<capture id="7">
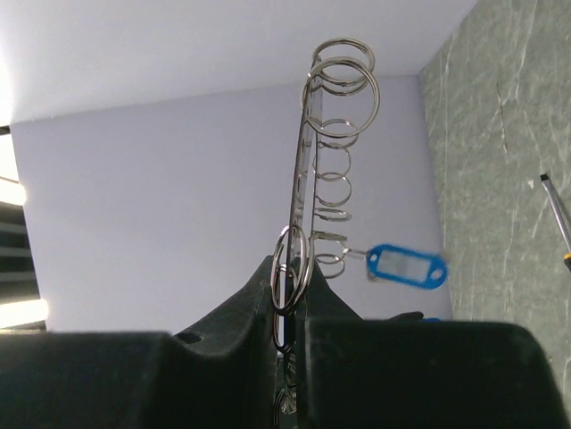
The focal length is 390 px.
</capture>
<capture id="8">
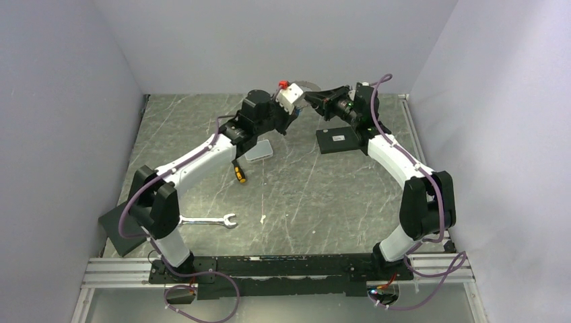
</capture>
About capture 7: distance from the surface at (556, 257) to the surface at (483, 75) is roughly 0.279 meters
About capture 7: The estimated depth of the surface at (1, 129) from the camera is 0.902 meters.
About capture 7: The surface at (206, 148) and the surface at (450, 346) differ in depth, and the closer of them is the surface at (450, 346).
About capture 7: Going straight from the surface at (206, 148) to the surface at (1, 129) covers 0.479 meters.
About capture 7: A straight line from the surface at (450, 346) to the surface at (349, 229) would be 0.793 meters long.
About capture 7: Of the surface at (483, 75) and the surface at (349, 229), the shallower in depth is the surface at (483, 75).
